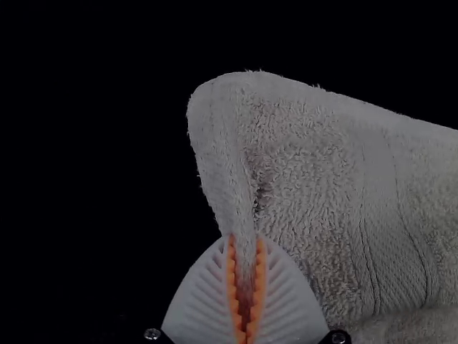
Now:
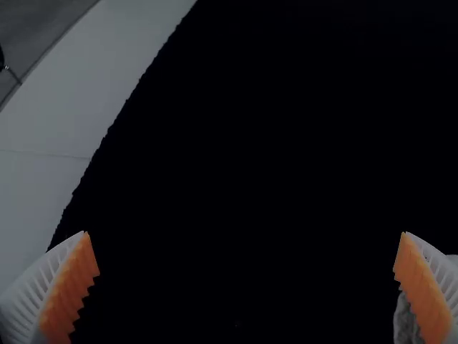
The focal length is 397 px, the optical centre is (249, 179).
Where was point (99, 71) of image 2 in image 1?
out of view
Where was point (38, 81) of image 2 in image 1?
out of view
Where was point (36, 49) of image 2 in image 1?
out of view
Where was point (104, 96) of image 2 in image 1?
out of view
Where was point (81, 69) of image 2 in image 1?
out of view
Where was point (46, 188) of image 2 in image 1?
out of view
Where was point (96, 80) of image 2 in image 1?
out of view
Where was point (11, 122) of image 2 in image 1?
out of view
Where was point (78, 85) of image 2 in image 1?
out of view
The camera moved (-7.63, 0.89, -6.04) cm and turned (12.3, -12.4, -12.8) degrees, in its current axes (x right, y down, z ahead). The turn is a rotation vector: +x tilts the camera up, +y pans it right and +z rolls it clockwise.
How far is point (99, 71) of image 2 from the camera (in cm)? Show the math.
In image 1: out of view, so can't triangulate
Depth by eye: about 43.3 cm
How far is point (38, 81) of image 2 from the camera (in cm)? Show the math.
In image 1: out of view, so can't triangulate
Depth by eye: about 43.6 cm
